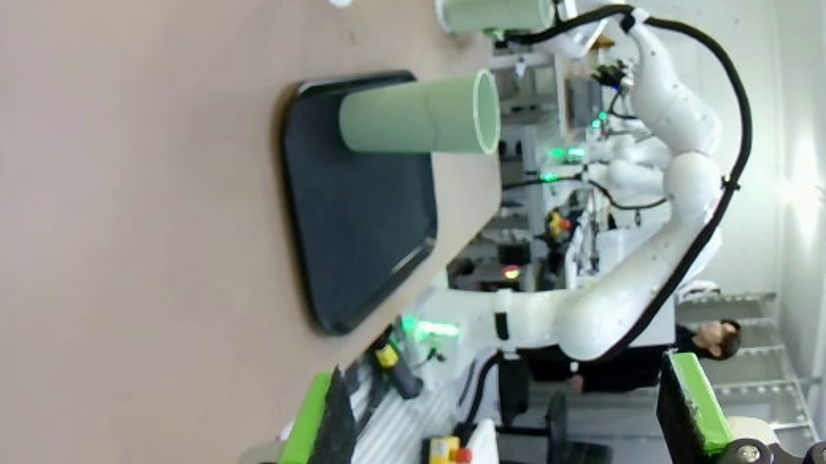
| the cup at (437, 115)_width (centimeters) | 7 |
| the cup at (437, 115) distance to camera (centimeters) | 57 |
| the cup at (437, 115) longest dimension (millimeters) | 175 |
